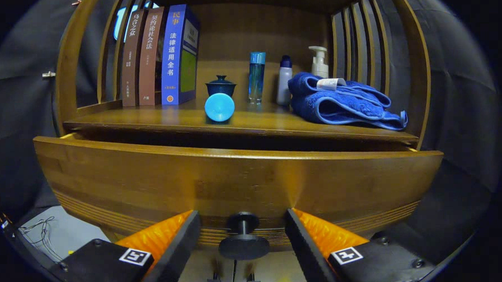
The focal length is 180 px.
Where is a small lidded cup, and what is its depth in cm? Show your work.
Position in the image: (220, 85)
Opposite edges: (205, 85), (235, 86)
Size in pixels = √((235 - 205)² + (86 - 85)²) = 30 px
Physical size ≈ 6.7 cm
Distance from the camera = focal length × physical size / size in pixels = 180 × 6.7 / 30 = 40.2 cm
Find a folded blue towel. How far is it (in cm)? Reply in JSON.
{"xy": [345, 100], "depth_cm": 21.4}
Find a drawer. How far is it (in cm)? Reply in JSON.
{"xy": [238, 182], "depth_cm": 12.5}
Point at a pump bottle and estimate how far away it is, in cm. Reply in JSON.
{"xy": [319, 61], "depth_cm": 38.3}
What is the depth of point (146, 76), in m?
0.317
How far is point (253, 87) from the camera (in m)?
0.411
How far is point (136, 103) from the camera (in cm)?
33.1
